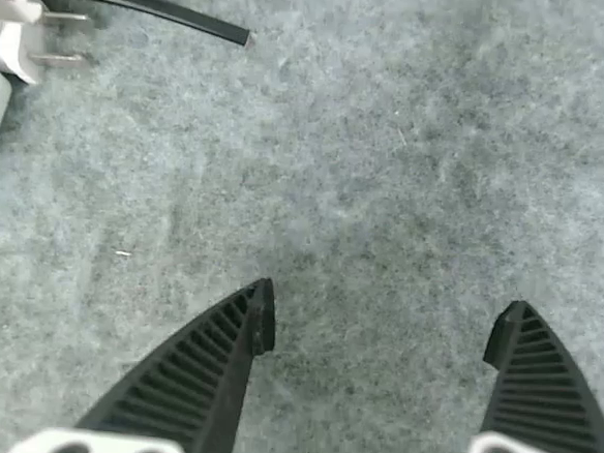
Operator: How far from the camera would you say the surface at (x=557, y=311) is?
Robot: About 14.8 cm from the camera.
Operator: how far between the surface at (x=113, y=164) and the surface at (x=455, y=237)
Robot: Estimated: 11.4 cm.
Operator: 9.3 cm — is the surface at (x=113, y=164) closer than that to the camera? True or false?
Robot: false
